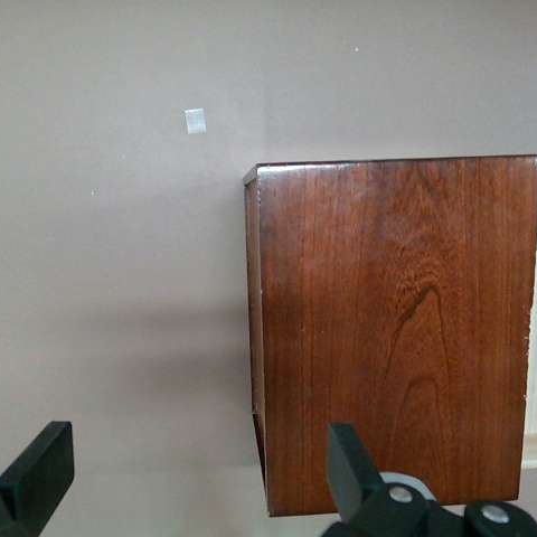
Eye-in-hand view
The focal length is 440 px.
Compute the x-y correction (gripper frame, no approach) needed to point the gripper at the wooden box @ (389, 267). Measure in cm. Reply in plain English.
The alignment correction needed for the wooden box @ (389, 267) in the end effector's frame is 15.7 centimetres right and 4.7 centimetres up.
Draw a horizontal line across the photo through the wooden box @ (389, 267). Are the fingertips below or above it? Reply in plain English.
The fingertips appear below the wooden box @ (389, 267) in the photo.
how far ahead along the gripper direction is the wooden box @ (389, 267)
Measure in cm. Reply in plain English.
Depth-wise, along the approach, the wooden box @ (389, 267) lies in front of the fingers by 23.4 centimetres.
